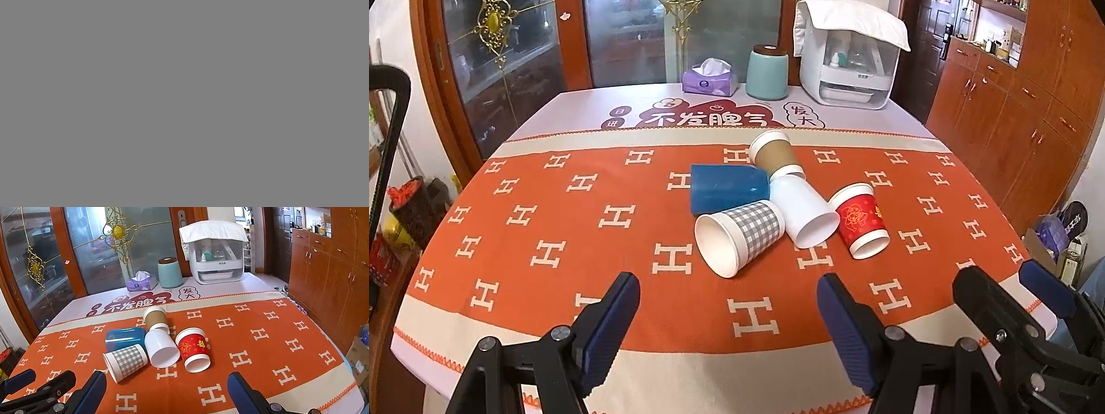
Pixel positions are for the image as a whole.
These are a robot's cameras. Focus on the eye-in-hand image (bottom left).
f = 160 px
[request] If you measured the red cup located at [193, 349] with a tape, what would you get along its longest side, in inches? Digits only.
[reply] 3.9
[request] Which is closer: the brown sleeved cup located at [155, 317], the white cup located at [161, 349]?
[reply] white cup
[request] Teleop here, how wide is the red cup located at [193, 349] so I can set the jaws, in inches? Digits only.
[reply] 2.3
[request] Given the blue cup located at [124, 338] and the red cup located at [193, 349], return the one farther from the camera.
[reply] blue cup
